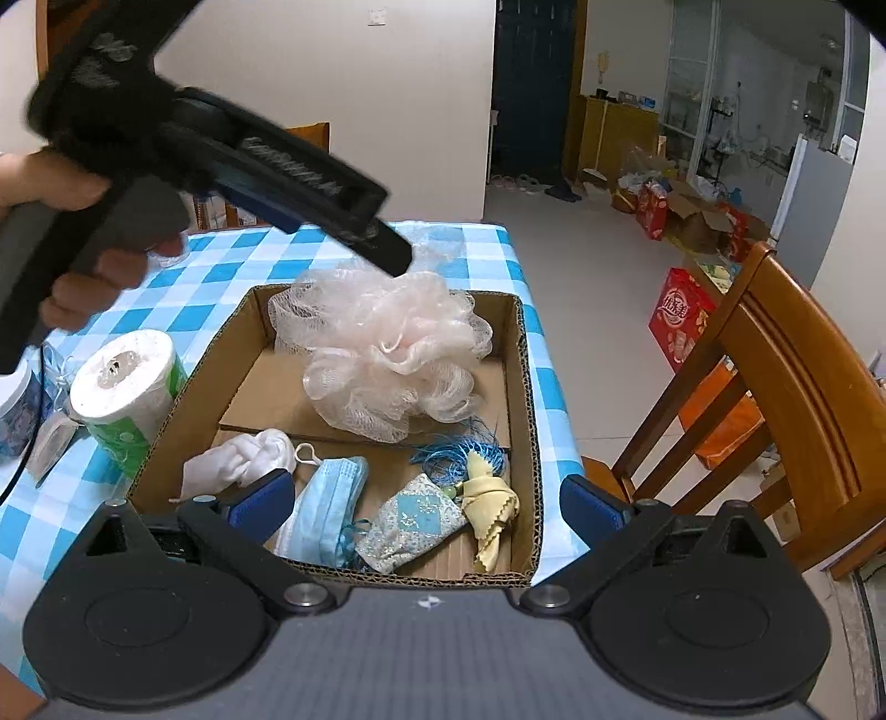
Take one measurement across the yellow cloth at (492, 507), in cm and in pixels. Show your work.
True size ≈ 3.7 cm
Opposite edges: (463, 514), (519, 501)
Size in pixels = √((519 − 463)² + (514 − 501)²) = 57 px
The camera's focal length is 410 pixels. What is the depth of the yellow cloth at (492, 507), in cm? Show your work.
Distance from the camera = focal length × true size ÷ size in pixels = 410 × 3.7 ÷ 57 = 26.6 cm
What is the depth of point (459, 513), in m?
0.262
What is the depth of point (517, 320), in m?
0.330
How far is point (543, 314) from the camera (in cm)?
177.4
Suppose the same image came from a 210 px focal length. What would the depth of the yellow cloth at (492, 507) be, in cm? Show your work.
Distance from the camera = focal length × true size ÷ size in pixels = 210 × 3.7 ÷ 57 = 13.6 cm
